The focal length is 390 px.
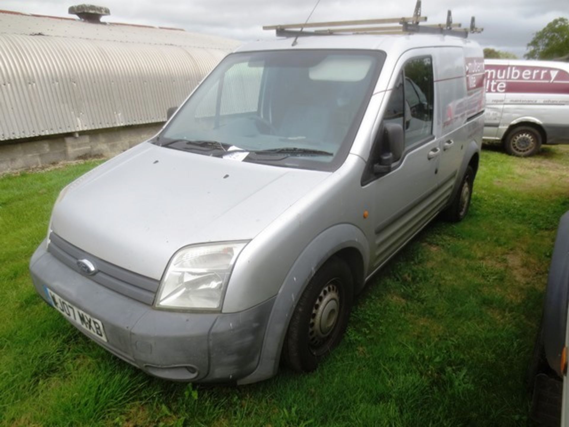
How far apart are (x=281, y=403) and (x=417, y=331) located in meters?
1.17

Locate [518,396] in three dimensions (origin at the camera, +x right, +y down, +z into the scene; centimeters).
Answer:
(131, 103, 221)

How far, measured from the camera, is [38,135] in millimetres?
7121

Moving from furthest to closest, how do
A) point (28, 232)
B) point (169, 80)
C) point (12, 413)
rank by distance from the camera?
point (169, 80) → point (28, 232) → point (12, 413)

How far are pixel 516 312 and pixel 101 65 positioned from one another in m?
8.56

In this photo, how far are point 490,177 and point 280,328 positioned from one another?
6.44m

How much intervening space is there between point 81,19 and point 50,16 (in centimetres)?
76

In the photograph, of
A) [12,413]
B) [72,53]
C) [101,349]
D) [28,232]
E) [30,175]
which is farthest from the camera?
[72,53]

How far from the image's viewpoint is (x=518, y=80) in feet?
28.7

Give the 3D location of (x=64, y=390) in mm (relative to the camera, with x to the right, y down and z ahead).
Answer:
(-1219, 984, 2186)

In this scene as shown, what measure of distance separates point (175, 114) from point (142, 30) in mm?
10315

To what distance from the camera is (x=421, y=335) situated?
8.99 ft

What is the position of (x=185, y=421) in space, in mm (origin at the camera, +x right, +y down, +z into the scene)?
(-519, 1083, 2057)

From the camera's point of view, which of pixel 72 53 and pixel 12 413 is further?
pixel 72 53

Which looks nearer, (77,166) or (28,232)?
(28,232)

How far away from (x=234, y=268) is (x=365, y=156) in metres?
1.09

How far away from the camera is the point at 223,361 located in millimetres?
1804

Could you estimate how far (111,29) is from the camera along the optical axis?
10617 mm

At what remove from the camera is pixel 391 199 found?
272cm

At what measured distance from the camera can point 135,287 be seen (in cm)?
185

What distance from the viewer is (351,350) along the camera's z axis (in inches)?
100

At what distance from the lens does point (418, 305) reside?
3.07 m

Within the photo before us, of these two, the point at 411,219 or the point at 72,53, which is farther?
the point at 72,53
